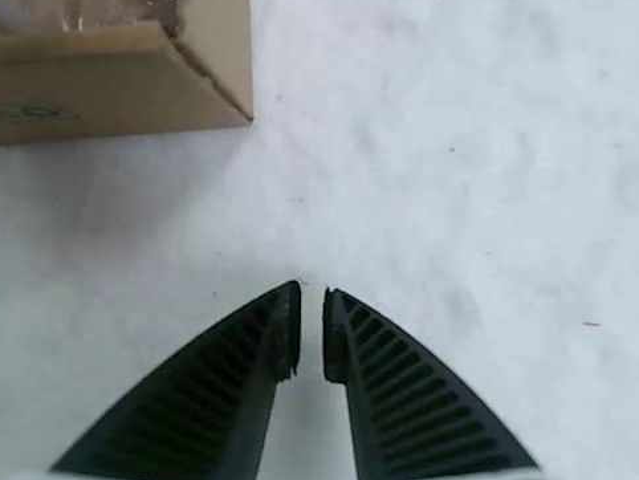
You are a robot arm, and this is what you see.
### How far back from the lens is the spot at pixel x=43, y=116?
Roughly 0.148 m.

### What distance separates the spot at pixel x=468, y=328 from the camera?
Looks like 0.165 m.

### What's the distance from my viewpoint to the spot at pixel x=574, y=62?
Approximately 0.168 m.

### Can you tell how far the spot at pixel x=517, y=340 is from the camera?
I'd say 0.163 m.

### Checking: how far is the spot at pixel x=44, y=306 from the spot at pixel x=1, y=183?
That's roughly 0.040 m.

